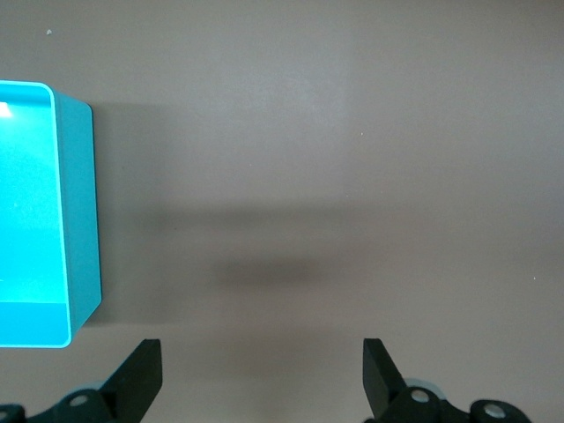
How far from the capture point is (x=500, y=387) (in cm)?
59.4

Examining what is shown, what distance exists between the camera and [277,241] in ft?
1.696

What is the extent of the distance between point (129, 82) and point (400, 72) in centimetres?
37.3

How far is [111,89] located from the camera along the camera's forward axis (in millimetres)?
460

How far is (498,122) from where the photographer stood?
19.45 inches

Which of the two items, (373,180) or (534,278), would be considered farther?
(534,278)

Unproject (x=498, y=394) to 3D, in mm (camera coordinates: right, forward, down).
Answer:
(377, 597, 316)

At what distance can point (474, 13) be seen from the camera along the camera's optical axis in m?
0.461

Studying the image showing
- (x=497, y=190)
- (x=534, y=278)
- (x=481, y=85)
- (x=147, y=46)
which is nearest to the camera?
(x=147, y=46)

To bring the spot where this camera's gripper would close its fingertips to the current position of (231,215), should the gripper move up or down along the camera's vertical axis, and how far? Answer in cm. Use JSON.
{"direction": "up", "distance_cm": 6.2}

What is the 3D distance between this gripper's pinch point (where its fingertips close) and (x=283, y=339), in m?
0.413

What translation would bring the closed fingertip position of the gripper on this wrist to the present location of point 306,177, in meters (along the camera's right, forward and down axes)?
(0.042, 0.334, -0.117)

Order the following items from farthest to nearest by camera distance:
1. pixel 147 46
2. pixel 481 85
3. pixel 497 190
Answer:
pixel 497 190, pixel 481 85, pixel 147 46

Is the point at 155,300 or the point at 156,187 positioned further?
the point at 155,300

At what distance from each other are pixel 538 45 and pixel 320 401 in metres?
0.638

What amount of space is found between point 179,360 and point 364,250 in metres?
0.347

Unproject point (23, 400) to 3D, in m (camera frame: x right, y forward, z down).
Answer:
(-0.427, 0.556, 0.303)

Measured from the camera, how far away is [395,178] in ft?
1.655

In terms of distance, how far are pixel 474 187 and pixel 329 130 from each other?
239 mm

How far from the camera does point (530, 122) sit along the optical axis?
49.6cm

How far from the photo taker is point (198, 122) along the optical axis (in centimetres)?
47.5

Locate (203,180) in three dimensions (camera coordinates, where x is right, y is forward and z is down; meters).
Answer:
(-0.117, 0.492, -0.051)

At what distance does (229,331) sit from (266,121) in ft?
1.087

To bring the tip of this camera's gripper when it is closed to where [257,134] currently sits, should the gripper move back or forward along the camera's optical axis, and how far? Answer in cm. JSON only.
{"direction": "forward", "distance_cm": 31.7}

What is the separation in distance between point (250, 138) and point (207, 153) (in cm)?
6.5

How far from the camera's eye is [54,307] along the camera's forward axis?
1.688 feet
